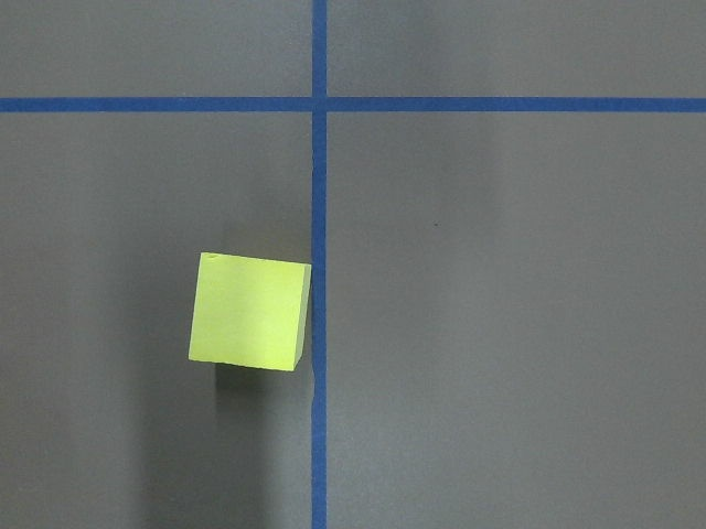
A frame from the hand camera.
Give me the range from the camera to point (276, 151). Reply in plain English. I'd estimate 13.9 in.
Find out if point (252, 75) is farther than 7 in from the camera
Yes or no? Yes
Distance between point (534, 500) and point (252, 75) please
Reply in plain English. Roughly 14.0 in in a straight line.
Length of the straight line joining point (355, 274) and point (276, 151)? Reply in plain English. About 4.0 in.
